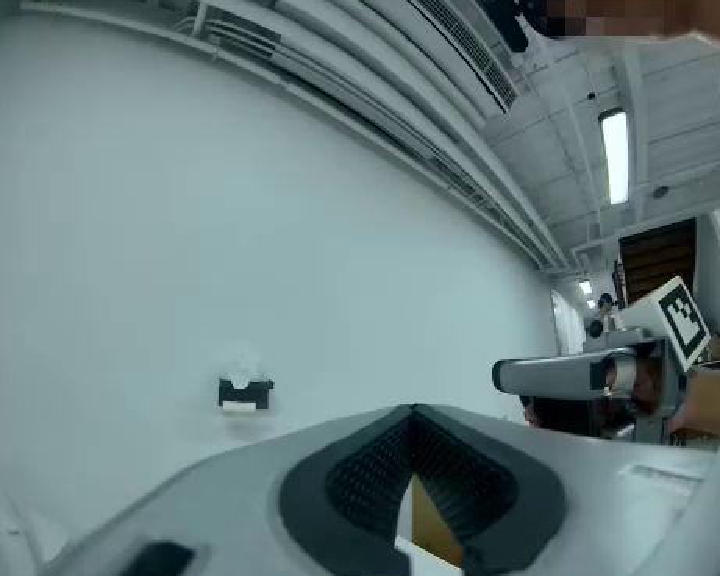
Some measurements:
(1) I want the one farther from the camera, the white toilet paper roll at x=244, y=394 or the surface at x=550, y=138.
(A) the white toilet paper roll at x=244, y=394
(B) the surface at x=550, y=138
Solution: B
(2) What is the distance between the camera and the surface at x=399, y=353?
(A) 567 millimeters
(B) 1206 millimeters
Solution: B
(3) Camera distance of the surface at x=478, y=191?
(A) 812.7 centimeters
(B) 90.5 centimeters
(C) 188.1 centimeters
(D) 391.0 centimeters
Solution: C
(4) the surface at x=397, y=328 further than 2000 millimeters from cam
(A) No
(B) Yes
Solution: A
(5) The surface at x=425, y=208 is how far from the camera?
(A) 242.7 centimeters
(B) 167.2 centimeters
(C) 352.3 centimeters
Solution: B
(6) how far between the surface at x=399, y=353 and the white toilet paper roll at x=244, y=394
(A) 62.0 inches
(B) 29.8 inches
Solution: B
